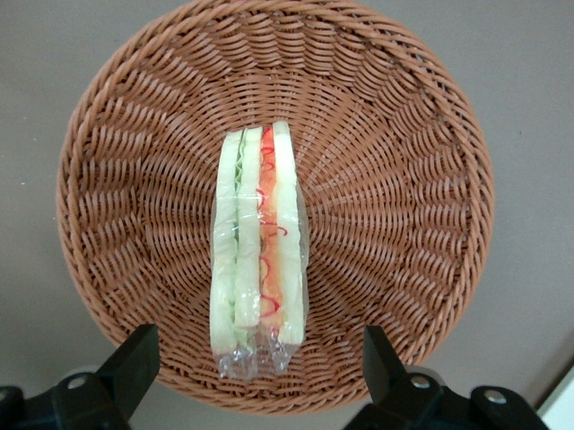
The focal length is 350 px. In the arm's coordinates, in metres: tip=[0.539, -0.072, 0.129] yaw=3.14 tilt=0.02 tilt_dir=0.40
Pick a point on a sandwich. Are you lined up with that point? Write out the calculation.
Sandwich: at (257, 259)
Spot straight below the gripper: (264, 323)
Offset right in the image ~ -0.005 m
Offset up in the image ~ 0.028 m
Image right, in the arm's axes = (cos(yaw), sin(yaw)) = (cos(3.14), sin(3.14)) = (-1.000, 0.002)
Image up, in the arm's axes = (-sin(yaw), cos(yaw)) = (-0.002, -1.000)
Move = offset right * image right + offset up * image up = -0.005 * (-1.000, 0.002) + 0.028 * (-0.002, -1.000) = (0.005, -0.028) m
Target = tip + move = (0.539, -0.072) + (0.005, -0.028) = (0.544, -0.100) m
Distance to move = sqrt(0.005**2 + (-0.028)**2) = 0.028 m
Lined up (within 0.02 m)? 0.028 >= 0.02, so no
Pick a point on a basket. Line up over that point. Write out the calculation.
Basket: at (404, 161)
Spot straight below the gripper: (264, 323)
Offset right in the image ~ 0.099 m
Offset up in the image ~ 0.077 m
Image right, in the arm's axes = (cos(yaw), sin(yaw)) = (cos(3.14), sin(3.14)) = (-1.000, 0.002)
Image up, in the arm's axes = (-sin(yaw), cos(yaw)) = (-0.002, -1.000)
Move = offset right * image right + offset up * image up = 0.099 * (-1.000, 0.002) + 0.077 * (-0.002, -1.000) = (-0.099, -0.077) m
Target = tip + move = (0.539, -0.072) + (-0.099, -0.077) = (0.440, -0.149) m
Distance to move = sqrt((-0.099)**2 + (-0.077)**2) = 0.125 m
Already lined up (within 0.02 m)? 0.125 >= 0.02, so no
